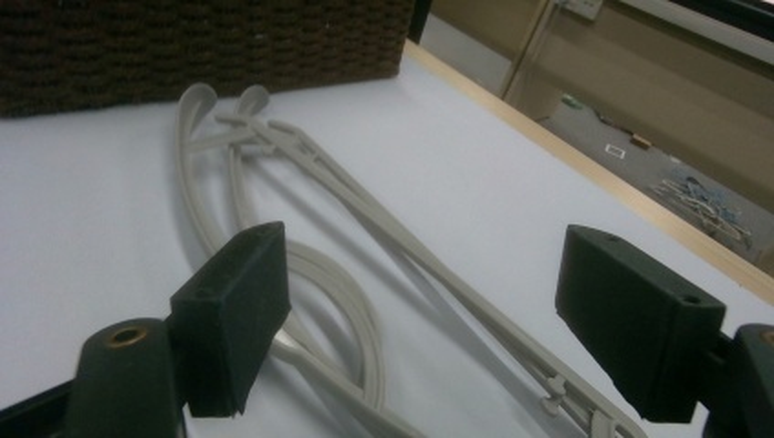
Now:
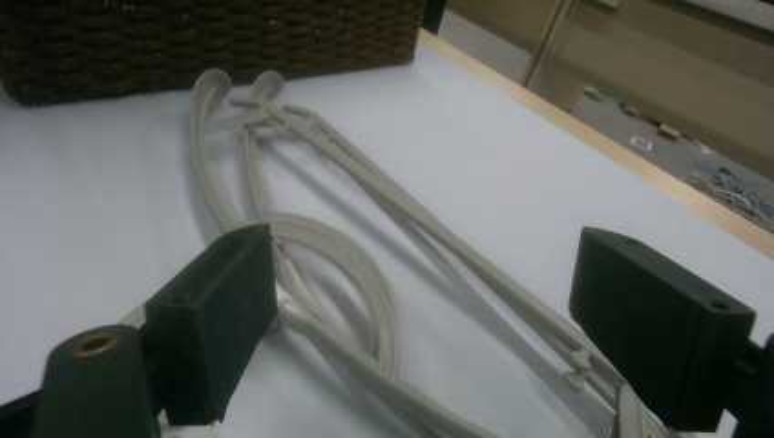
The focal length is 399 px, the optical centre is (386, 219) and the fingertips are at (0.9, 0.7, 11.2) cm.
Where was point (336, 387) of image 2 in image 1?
[324, 417]
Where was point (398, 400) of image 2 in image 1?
[384, 430]
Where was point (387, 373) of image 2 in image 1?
[373, 403]
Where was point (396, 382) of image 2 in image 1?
[381, 412]
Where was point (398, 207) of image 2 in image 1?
[383, 230]
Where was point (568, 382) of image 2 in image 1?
[544, 408]
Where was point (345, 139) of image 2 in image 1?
[331, 158]
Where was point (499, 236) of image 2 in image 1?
[479, 258]
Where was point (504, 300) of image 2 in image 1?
[486, 326]
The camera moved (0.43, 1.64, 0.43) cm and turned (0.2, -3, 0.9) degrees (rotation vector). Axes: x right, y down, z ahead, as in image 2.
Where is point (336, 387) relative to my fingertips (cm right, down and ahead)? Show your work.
Same point in image 1: (324, 417)
Lens distortion: small
Without the rotation = (324, 417) rotated by (-0.2, 3, -0.9) degrees = (348, 418)
Shift in y = 418 - 387 = 31 px
Pixels from centre = 418 - 219 = 199 px
Depth = (focal length × move down - pixels from centre × move ahead) / shift = (399 × 1.64 - 199 × 0.43) / 31 = (654.36 - 85.57) / 31 = 568.79 / 31 = 18.3 cm
Right of the camera = (x - centre x) × depth / focal length = (336 - 386) × 18.3 / 399 = -2.3 cm
Down from the camera = (y - centre y) × depth / focal length = (387 - 219) × 18.3 / 399 = 7.7 cm
From the fingertips = (right, down, depth) - fingertips = (-2.3, 7.7, 18.3) - (0.9, 0.7, 11.2) = (-3.2, 7.0, 7.1) cm
Between the fingers? no
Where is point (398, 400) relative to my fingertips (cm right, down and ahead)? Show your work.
Same point in image 1: (384, 430)
Lens distortion: small
Without the rotation = (384, 430) rotated by (-0.2, 3, -0.9) degrees = (408, 432)
Shift in y = 432 - 400 = 32 px
Pixels from centre = 432 - 219 = 213 px
Depth = (focal length × move down - pixels from centre × move ahead) / shift = (399 × 1.64 - 213 × 0.43) / 32 = (654.36 - 91.59) / 32 = 562.77 / 32 = 17.6 cm
Right of the camera = (x - centre x) × depth / focal length = (398 - 386) × 17.6 / 399 = 0.5 cm
Down from the camera = (y - centre y) × depth / focal length = (400 - 219) × 17.6 / 399 = 8.0 cm
From the fingertips = (right, down, depth) - fingertips = (0.5, 8.0, 17.6) - (0.9, 0.7, 11.2) = (-0.4, 7.3, 6.4) cm
Between the fingers? no
